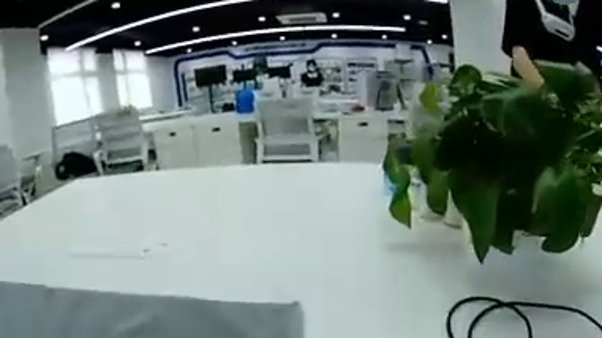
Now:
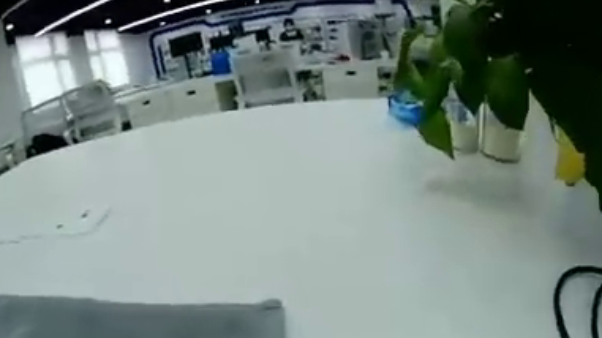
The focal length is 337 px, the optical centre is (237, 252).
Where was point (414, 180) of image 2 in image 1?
[385, 241]
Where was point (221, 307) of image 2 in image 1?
[267, 304]
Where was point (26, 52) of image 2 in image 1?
[56, 65]
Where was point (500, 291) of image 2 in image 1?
[416, 307]
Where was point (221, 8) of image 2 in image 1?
[247, 41]
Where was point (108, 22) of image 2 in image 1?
[137, 44]
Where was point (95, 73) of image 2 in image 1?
[121, 93]
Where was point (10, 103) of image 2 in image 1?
[38, 114]
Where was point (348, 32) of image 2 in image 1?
[366, 80]
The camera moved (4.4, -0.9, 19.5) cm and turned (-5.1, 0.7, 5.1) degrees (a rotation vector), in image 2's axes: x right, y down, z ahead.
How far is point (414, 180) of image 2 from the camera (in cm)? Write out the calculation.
Same point in image 1: (385, 241)
Lens distortion: too large to triangulate
Estimated depth ≈ 30.8 cm
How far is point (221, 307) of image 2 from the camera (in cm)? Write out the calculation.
Same point in image 1: (267, 304)
Lens distortion: small
With the camera's turn undone = (267, 304) rotated by (5.1, -0.7, -5.1) degrees = (266, 271)
Disparity in x = 266 - 221 = 45 px
Pixels from centre = 266 - 237 = 29 px
Depth = (focal length * move right - pixels from centre * move ahead) / disparity = (337 * 4.4 - 29 * 19.5) / 45 = (1482.8 - 565.5) / 45 = 917.3 / 45 = 20.4 cm
